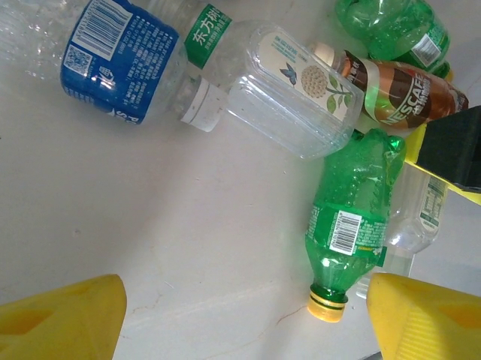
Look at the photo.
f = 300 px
Prompt: In this wrist photo, which way must the blue-and-white label @ (119, 49) be shifted sideways to sit at the horizontal centre?
Response: right

Prompt: Horizontally in the photo, is the path from the green bottle @ (344, 236) to the blue-and-white label @ (119, 49) to the right or to the left?
Response: left

Prompt: To land on the blue-and-white label @ (119, 49), should the green bottle @ (344, 236) move up or down on screen?
Response: up

Prompt: Relative to the blue-and-white label @ (119, 49), is the green bottle @ (344, 236) farther from or closer to the camera?
Response: farther

